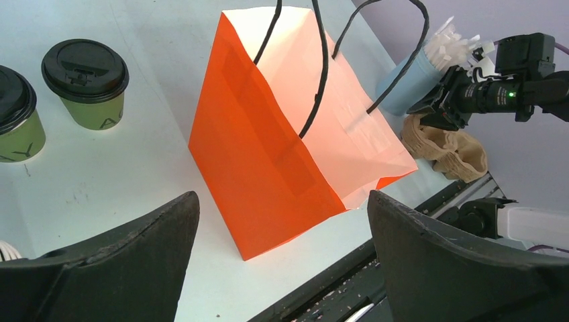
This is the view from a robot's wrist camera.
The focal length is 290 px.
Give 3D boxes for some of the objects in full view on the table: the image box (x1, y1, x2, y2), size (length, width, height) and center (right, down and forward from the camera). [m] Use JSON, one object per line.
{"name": "green coffee cup", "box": [42, 39, 129, 130], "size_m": [0.083, 0.077, 0.120], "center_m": [-0.261, -0.090, 0.392]}

